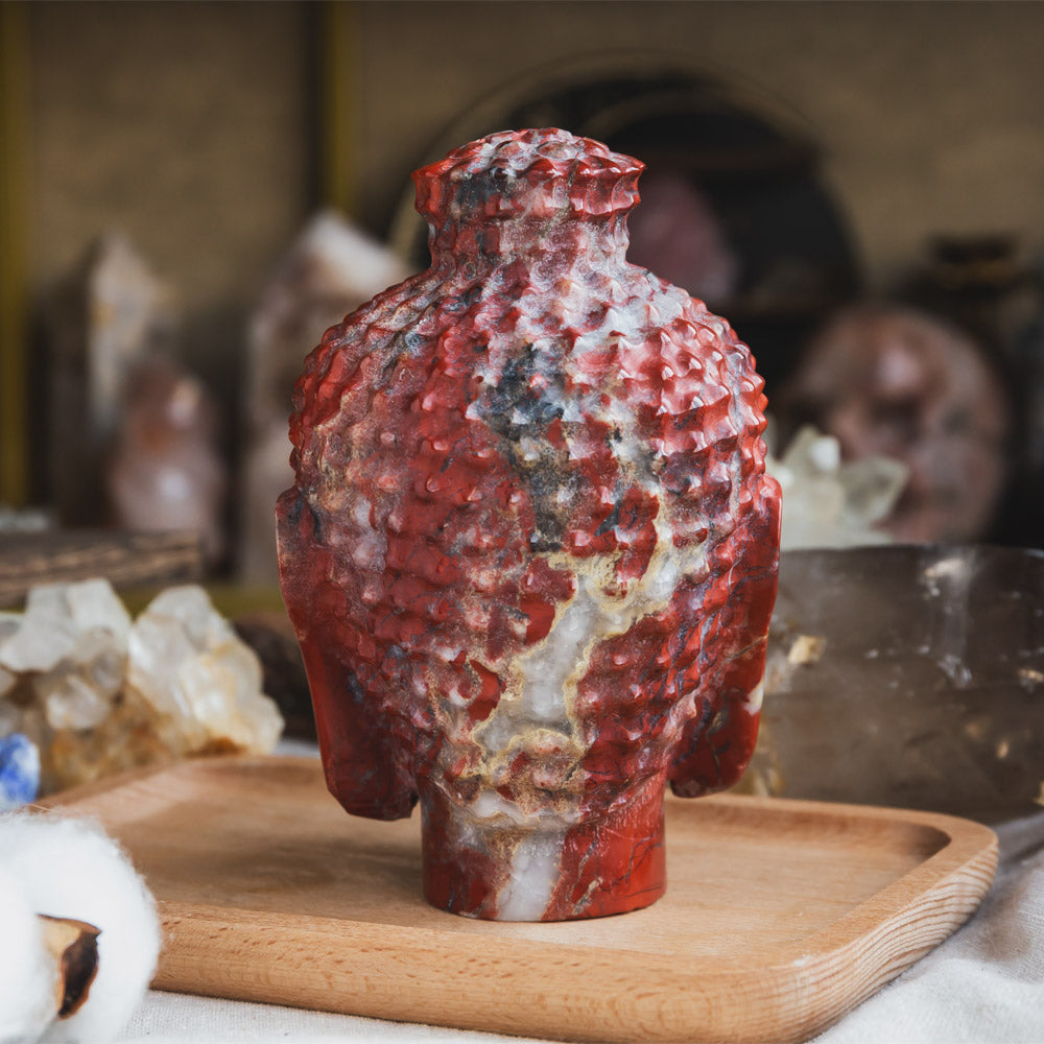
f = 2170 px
Q: How far off is the blurred crystal tower near (283,352) from whoever took this picture, in centimeters? Leave out the unit.
A: 87.8
Q: longest dimension the blurred crystal tower near (283,352)
[centimeters] Leave out the unit.
A: 15.0
